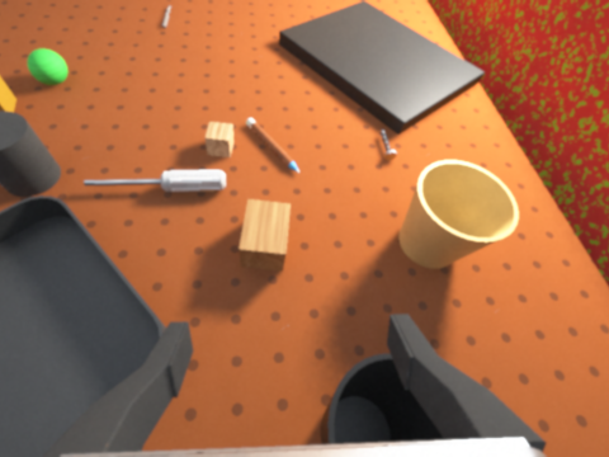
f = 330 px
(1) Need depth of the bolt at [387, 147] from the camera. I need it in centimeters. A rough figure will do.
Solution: 40
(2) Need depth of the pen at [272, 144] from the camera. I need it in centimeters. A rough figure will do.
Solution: 38
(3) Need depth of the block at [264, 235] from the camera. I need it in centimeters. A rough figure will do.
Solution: 29
